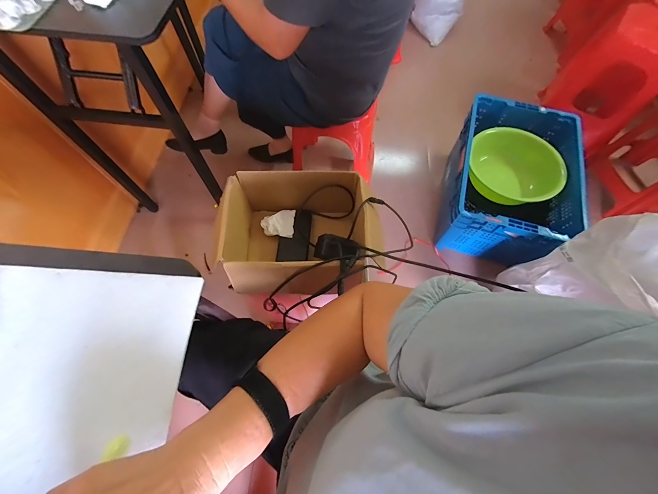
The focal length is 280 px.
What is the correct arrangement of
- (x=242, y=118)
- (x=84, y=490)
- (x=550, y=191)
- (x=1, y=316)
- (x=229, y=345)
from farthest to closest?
(x=242, y=118) > (x=550, y=191) > (x=229, y=345) > (x=1, y=316) > (x=84, y=490)

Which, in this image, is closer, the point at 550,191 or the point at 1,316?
the point at 1,316

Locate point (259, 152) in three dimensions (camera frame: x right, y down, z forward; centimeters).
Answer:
(-32.0, -43.5, 128.9)

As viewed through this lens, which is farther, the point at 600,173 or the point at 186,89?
the point at 186,89

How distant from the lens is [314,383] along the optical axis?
0.28 metres

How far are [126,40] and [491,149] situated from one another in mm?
1125

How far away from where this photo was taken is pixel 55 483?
24.4 cm

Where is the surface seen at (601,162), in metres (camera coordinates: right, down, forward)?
(1.165, -0.362, 1.201)

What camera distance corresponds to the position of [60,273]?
328mm

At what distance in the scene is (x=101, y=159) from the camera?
910mm

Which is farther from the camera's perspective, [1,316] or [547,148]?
[547,148]

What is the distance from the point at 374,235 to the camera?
567 millimetres

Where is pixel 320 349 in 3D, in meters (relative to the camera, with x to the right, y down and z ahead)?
(-0.009, 0.106, 0.293)

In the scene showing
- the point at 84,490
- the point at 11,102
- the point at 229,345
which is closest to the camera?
the point at 84,490

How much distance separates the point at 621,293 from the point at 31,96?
57.45 inches

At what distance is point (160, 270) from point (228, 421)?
0.615ft

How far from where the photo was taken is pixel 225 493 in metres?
0.81

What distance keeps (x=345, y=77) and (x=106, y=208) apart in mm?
964

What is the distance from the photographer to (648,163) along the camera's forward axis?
1355 millimetres

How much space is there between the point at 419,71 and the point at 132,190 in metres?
1.73

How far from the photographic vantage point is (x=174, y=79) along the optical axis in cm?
142.7

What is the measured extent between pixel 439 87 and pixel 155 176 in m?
1.71

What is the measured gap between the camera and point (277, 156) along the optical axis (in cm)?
131.5
